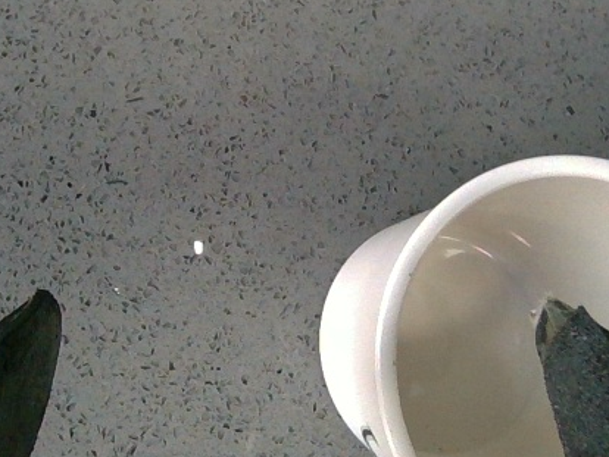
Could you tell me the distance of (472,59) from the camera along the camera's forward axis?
229 mm

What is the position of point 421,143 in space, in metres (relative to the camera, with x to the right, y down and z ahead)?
(0.042, -0.031, 0.219)

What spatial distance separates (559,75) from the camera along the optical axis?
0.23 metres

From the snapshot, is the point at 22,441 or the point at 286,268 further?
the point at 286,268

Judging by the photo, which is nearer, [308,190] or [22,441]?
[22,441]

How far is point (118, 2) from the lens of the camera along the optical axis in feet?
0.68

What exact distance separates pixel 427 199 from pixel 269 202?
2.24 inches

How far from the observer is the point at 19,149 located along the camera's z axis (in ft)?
0.63

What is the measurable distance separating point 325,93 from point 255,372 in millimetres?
102

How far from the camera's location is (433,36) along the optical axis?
22.7cm

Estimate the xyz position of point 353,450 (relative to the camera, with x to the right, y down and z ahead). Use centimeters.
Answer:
(1.6, 7.3, 20.1)

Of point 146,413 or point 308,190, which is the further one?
point 308,190

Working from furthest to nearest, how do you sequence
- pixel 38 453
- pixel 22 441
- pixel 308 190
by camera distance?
pixel 308 190 > pixel 38 453 > pixel 22 441

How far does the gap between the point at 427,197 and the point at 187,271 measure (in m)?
0.09

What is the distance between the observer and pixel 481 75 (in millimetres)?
228

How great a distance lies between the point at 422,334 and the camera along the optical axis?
0.693 feet

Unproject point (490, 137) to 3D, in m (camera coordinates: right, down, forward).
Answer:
(0.069, -0.034, 0.224)

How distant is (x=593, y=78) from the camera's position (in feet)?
0.78

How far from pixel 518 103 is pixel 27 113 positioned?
18.1cm

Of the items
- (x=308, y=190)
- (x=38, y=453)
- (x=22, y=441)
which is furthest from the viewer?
(x=308, y=190)

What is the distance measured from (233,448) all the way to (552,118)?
0.549ft

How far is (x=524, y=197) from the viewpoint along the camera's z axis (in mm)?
143

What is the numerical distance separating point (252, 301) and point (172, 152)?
0.193 ft
